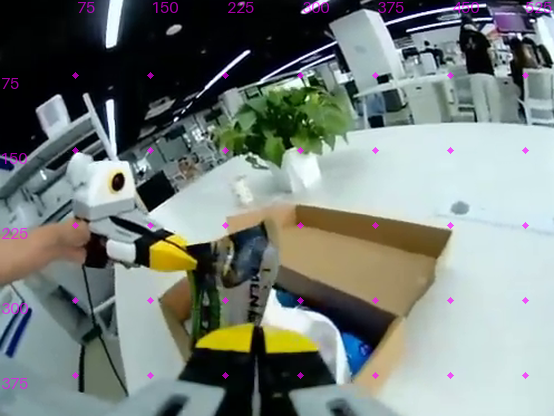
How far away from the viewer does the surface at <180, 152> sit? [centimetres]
513 cm.
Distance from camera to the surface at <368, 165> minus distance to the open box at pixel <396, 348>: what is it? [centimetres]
51 cm.
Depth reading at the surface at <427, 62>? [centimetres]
328 cm.
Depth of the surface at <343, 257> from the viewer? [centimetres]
30 cm.
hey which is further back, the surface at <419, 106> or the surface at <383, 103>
The surface at <383, 103>.
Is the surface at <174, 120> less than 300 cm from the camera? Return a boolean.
False
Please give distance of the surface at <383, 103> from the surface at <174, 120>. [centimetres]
458 cm.
